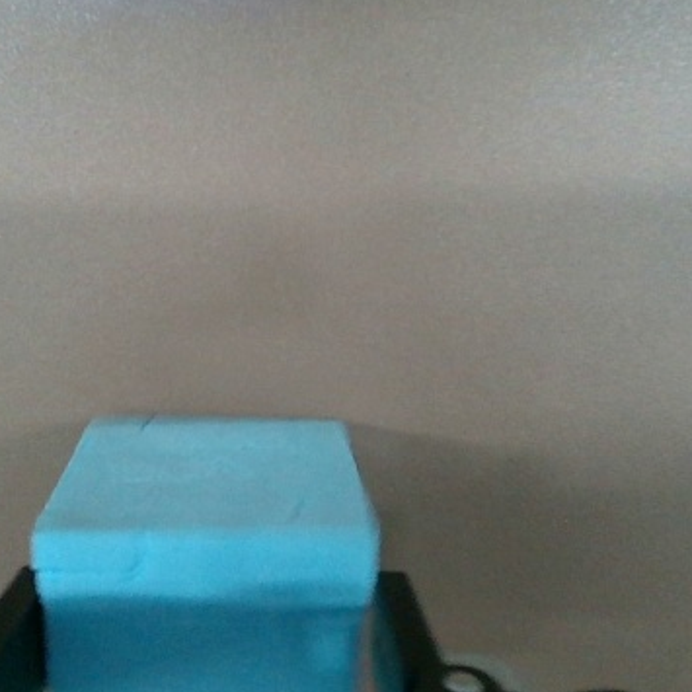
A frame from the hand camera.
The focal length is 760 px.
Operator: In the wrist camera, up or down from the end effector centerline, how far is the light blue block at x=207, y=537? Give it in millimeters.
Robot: Target offset 30 mm up.
